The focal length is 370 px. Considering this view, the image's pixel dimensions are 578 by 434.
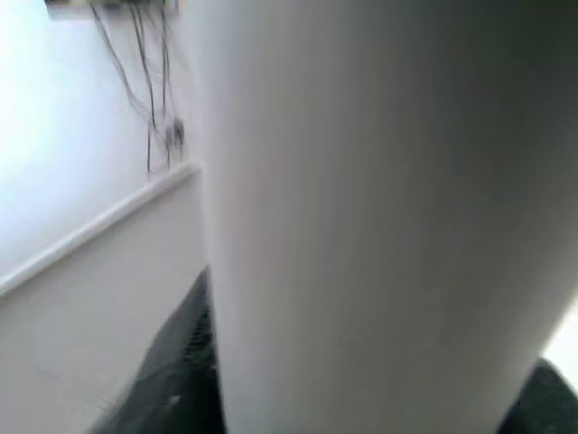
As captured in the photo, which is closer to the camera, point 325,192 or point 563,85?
point 563,85

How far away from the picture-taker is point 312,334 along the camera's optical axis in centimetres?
5.4

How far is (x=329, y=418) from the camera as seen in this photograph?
75 mm

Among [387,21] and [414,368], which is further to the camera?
[414,368]

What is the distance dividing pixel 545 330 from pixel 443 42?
0.140ft

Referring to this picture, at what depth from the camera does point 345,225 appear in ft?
0.253

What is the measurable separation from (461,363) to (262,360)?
3.6 centimetres

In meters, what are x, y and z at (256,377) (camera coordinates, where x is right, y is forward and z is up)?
(-0.007, 0.071, -0.032)

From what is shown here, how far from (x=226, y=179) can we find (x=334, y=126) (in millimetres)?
26

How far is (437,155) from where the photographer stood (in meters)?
0.041

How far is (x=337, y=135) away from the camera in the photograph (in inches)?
3.09

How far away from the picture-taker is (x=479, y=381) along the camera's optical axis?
70 mm

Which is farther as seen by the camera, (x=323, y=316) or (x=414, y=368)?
(x=414, y=368)

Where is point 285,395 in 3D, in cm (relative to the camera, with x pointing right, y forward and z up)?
(-0.1, 6.7, -3.3)

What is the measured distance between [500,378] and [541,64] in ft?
0.179

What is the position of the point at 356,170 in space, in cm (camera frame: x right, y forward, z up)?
(1.4, 7.5, 0.9)

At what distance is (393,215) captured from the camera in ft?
0.142

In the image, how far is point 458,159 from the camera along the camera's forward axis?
0.130 ft

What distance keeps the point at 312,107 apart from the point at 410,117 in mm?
23

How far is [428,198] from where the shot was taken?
0.041 metres

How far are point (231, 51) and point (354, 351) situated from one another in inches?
2.41
